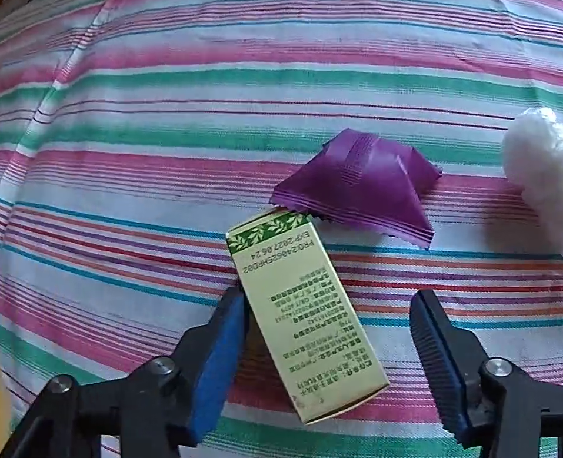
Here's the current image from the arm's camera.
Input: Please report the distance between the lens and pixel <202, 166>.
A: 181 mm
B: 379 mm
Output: A
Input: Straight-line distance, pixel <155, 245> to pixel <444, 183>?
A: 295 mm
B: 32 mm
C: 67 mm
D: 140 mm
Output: D
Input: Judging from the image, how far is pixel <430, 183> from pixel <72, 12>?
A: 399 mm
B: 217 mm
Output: A
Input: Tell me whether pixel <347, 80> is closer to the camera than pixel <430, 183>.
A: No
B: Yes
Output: A
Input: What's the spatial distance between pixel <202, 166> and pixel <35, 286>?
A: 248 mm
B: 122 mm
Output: B
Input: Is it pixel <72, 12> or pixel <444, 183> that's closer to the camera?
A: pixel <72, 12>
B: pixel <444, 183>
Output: B
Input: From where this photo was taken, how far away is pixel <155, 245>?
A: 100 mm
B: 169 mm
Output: B
